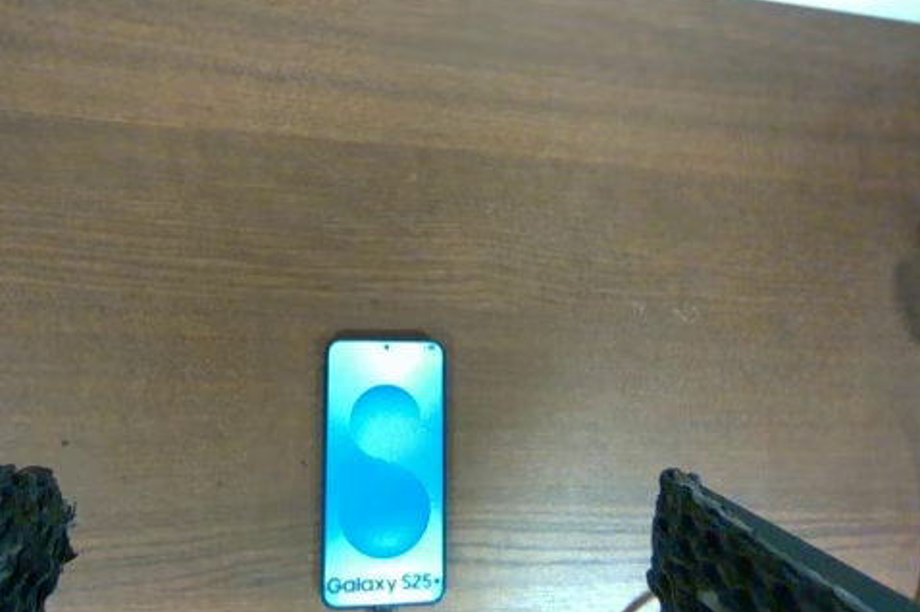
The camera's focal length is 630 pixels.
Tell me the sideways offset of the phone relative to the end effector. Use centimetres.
0.8 cm right
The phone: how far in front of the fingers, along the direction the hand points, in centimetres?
22.0 cm
